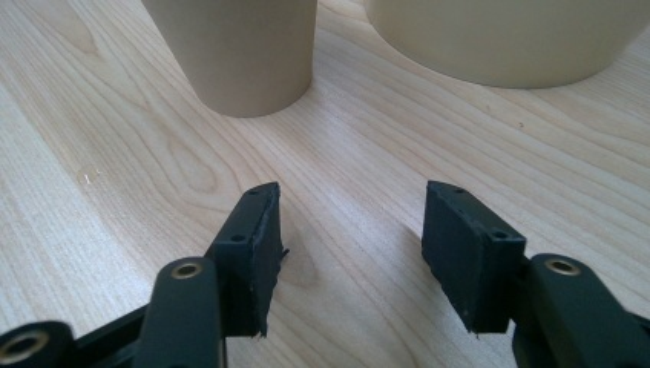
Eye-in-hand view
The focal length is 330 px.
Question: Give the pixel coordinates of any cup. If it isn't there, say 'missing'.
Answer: (x=238, y=52)

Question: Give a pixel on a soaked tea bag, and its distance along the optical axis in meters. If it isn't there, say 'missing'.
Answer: missing

